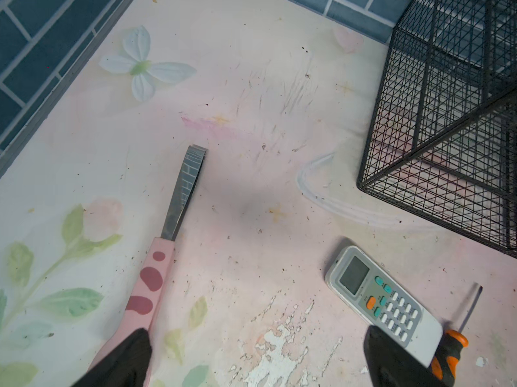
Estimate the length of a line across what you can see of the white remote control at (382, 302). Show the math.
Real size ≈ 14.2 cm
Edge pixels: (335, 260), (435, 350)
Size in pixels = √((435 - 335)² + (350 - 260)²) = 135 px
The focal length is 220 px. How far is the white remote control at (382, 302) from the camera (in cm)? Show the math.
Depth = focal length × real size / size in pixels = 220 × 14.2 / 135 = 23.1 cm
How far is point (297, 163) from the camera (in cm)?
29.1
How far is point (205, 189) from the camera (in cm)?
26.5
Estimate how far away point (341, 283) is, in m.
0.241
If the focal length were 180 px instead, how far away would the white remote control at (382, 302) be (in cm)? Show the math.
Depth = focal length × real size / size in pixels = 180 × 14.2 / 135 = 18.9 cm
